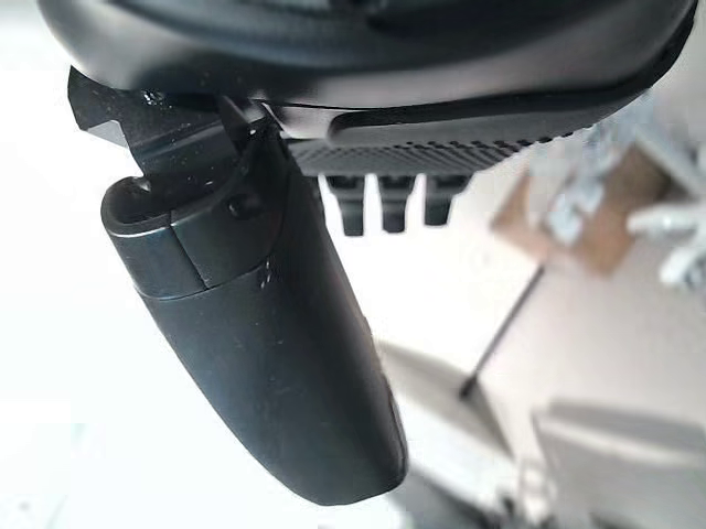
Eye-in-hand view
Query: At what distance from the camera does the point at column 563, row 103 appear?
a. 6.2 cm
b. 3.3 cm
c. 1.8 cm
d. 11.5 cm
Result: a. 6.2 cm
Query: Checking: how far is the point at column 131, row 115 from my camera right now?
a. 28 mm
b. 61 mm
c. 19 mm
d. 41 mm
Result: b. 61 mm
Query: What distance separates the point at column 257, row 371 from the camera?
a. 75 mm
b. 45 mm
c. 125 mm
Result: a. 75 mm
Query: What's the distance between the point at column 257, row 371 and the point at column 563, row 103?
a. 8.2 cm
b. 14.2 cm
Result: a. 8.2 cm
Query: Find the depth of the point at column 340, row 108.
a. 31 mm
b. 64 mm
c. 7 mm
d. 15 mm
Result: b. 64 mm
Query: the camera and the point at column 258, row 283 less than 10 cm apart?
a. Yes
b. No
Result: a. Yes
